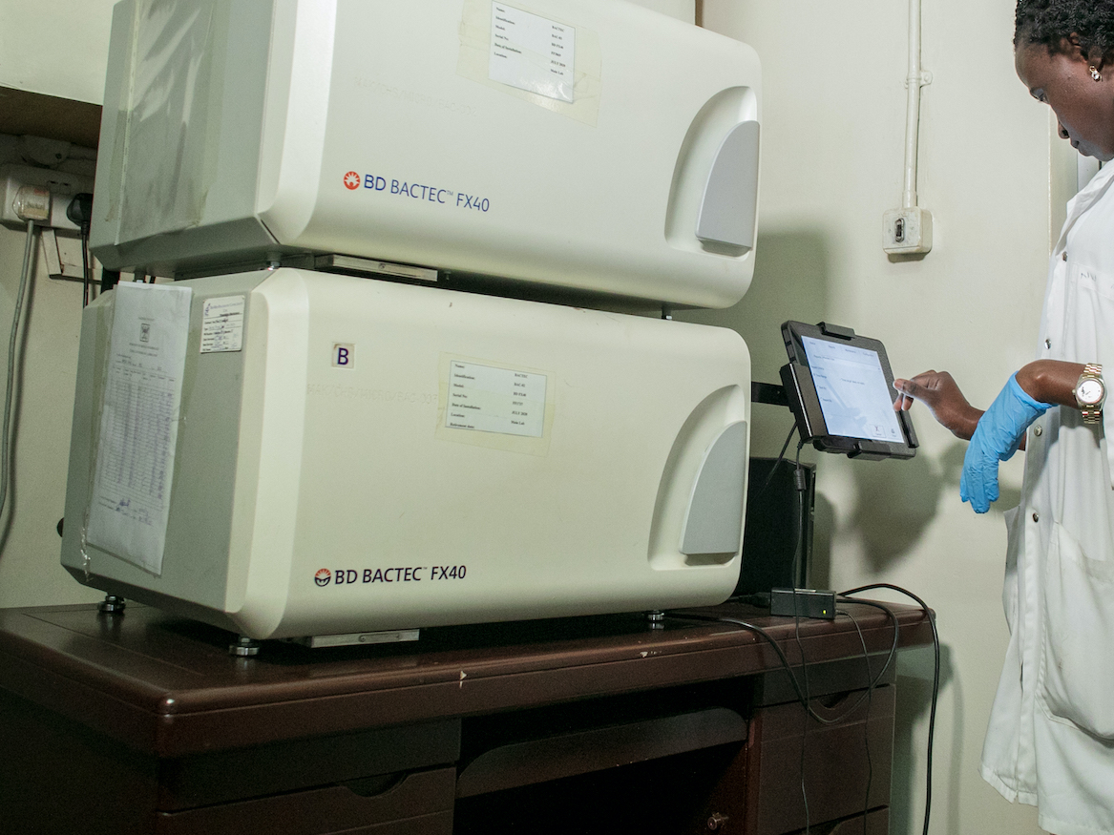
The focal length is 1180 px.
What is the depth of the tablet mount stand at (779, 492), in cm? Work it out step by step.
Opposite edges: (789, 378), (770, 606)
Real size ≈ 27.3 cm
Size in pixels = √((789 - 770)² + (606 - 378)²) = 229 px
Distance = focal length × real size / size in pixels = 1180 × 27.3 / 229 = 140.7 cm
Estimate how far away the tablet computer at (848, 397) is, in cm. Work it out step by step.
Opposite edges: (823, 321), (873, 458)
Real size ≈ 17.7 cm
Size in pixels = √((873 - 823)² + (458 - 321)²) = 146 px
Distance = focal length × real size / size in pixels = 1180 × 17.7 / 146 = 143.1 cm
